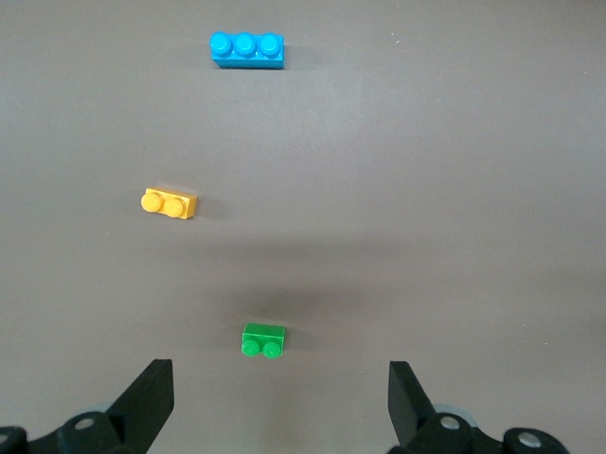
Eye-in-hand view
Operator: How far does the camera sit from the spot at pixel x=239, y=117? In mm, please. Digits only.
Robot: 530
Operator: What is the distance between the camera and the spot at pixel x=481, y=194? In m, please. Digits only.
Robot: 0.554
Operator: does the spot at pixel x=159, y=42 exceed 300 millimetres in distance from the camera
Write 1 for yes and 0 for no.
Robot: 1
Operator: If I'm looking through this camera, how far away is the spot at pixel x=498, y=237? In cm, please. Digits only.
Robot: 56.8
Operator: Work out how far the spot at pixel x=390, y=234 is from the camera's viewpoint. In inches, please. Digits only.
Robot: 22.3
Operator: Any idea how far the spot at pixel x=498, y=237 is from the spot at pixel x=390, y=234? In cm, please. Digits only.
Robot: 16.9
